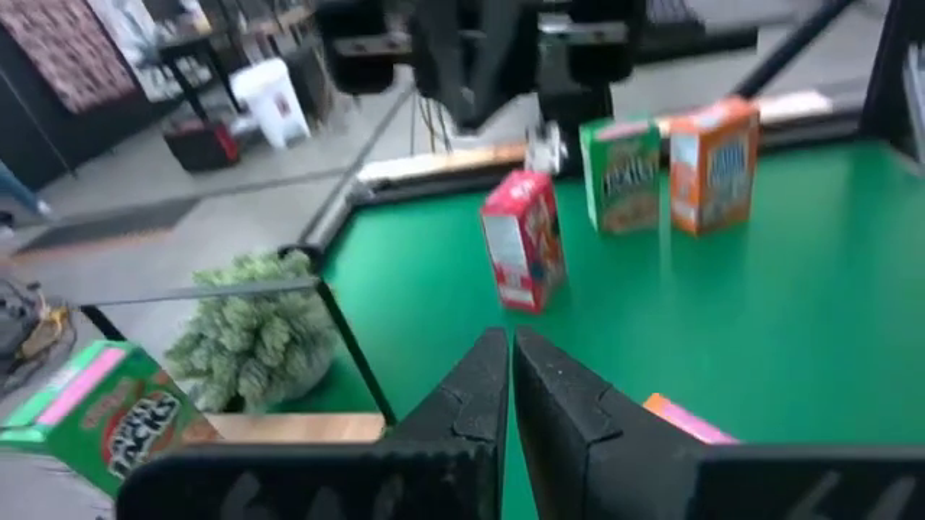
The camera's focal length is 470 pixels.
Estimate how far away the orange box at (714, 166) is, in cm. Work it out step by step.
True span: about 12.9 cm
Edges: (714, 104), (714, 228)
Span in pixels = 228 - 104 = 124 px
Distance from the camera = focal length * true span / span in pixels = 470 * 12.9 / 124 = 48.9 cm
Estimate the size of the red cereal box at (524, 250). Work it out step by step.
True span: about 13.6 cm
Edges: (512, 173), (535, 311)
Span in pixels = sqrt((535 - 512)^2 + (311 - 173)^2) = 140 px
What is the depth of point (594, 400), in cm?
6.9
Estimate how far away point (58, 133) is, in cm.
442.8
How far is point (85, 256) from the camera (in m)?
3.052
